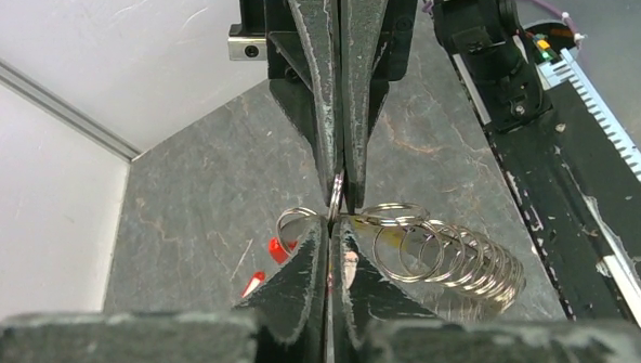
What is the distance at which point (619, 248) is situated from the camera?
43.1 cm

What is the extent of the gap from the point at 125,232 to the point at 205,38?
0.401 metres

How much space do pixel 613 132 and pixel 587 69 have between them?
9.8 centimetres

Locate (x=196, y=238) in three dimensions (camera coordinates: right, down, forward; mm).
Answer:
(-205, 95, 787)

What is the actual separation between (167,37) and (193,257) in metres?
0.408

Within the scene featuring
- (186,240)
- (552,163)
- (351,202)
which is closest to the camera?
(351,202)

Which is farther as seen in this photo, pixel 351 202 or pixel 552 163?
pixel 552 163

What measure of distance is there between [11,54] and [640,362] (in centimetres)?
104.9

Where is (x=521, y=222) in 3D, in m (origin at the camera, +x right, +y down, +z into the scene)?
(0.218, 0.045, 0.500)

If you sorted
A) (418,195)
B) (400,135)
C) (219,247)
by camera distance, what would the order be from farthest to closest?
(219,247) > (400,135) > (418,195)

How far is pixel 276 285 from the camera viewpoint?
9.3 cm

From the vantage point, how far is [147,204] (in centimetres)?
92.1

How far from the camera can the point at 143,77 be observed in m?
0.931

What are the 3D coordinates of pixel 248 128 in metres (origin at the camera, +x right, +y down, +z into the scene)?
(-0.132, -0.098, 0.862)

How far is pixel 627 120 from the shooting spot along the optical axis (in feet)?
1.598

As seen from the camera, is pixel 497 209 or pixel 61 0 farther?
pixel 61 0

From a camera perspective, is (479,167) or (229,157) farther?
(229,157)

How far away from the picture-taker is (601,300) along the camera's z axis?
1.387ft

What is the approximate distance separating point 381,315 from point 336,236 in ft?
0.168

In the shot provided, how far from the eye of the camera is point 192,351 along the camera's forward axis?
0.106ft

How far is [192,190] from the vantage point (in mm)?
863

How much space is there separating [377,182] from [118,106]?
0.625m

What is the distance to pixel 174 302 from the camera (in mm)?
739
